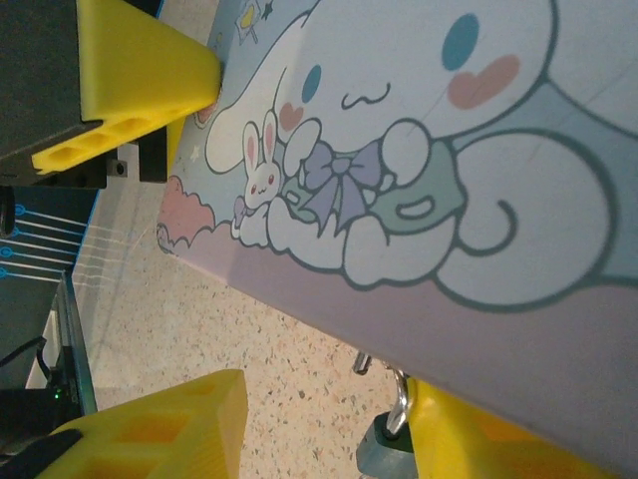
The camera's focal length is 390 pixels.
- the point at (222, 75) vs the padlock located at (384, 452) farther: The point at (222, 75).
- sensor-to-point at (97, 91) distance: 0.098 m.
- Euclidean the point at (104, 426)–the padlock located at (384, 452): 0.062 m.
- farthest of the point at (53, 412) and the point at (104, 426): The point at (53, 412).
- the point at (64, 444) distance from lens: 0.061 m.
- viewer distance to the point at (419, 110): 0.056 m.
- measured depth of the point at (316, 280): 0.063 m.
